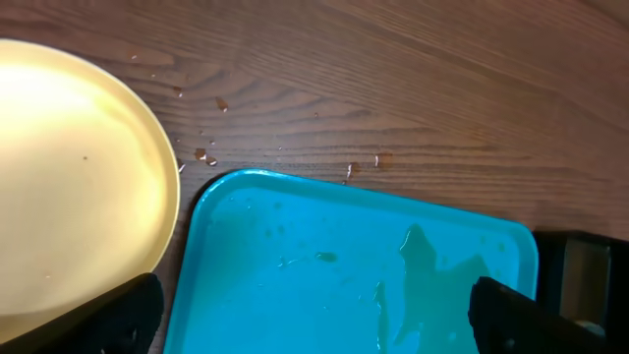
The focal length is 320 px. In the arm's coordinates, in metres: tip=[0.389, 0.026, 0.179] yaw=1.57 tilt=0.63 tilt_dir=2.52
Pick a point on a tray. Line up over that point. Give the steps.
Tray: at (344, 265)
Where the gripper would land: (227, 226)
Gap right in the image ≈ 0.110 m
Gap up in the image ≈ -0.041 m
Image right, in the arm's axes = (cos(yaw), sin(yaw)) = (cos(1.57), sin(1.57)) = (0.001, 1.000)
Image up, in the arm's axes = (-sin(yaw), cos(yaw)) = (-1.000, 0.001)
Move = gap right × image right + gap up × image up = 0.110 × (0.001, 1.000) + (-0.041) × (-1.000, 0.001) = (0.041, 0.110) m
Target = tip + move = (0.389, 0.026) + (0.041, 0.110) = (0.430, 0.136) m
Distance to move = √(0.041² + 0.110²) = 0.117 m
Lined up already (within 0.02 m)? 0.117 ≥ 0.02, so no
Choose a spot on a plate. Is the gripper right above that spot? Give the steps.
Plate: at (69, 187)
Where the gripper would land: (227, 226)
Gap right in the image ≈ -0.109 m
Gap up in the image ≈ 0.031 m
Image right, in the arm's axes = (cos(yaw), sin(yaw)) = (cos(1.57), sin(1.57)) = (0.001, 1.000)
Image up, in the arm's axes = (-sin(yaw), cos(yaw)) = (-1.000, 0.001)
Move = gap right × image right + gap up × image up = -0.109 × (0.001, 1.000) + 0.031 × (-1.000, 0.001) = (-0.031, -0.109) m
Target = tip + move = (0.389, 0.026) + (-0.031, -0.109) = (0.358, -0.083) m
Distance to move = √((-0.031)² + (-0.109)²) = 0.113 m
Lined up (within 0.02 m)? 0.113 ≥ 0.02, so no
